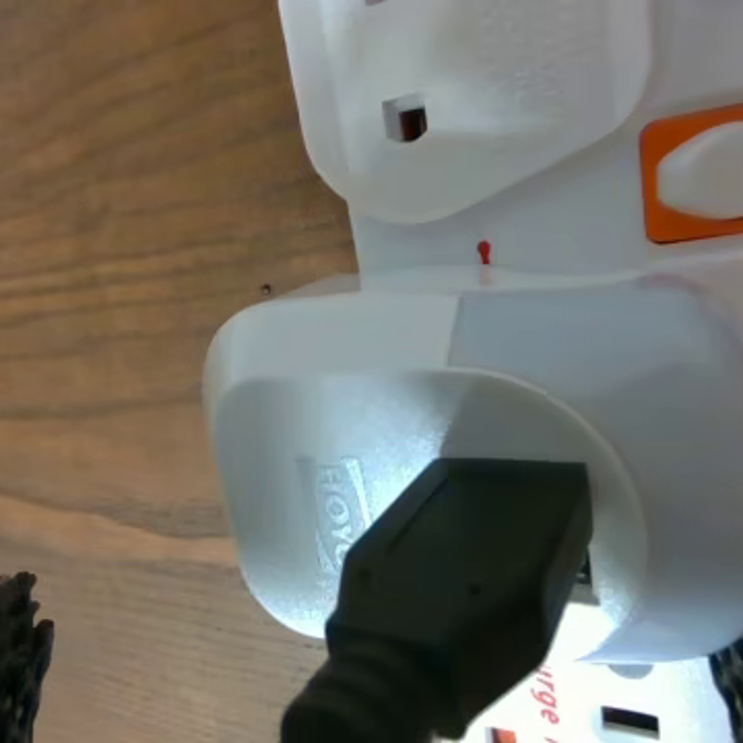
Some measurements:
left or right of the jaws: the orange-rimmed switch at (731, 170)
Hmm, right.
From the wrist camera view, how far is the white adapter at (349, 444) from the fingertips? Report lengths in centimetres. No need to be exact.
Around 3 centimetres to the white adapter at (349, 444).
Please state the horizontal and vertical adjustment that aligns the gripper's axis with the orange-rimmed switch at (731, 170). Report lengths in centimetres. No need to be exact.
Move 5 centimetres right and 6 centimetres up.
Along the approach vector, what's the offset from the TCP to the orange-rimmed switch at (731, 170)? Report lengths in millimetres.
About 13 millimetres, forward only.
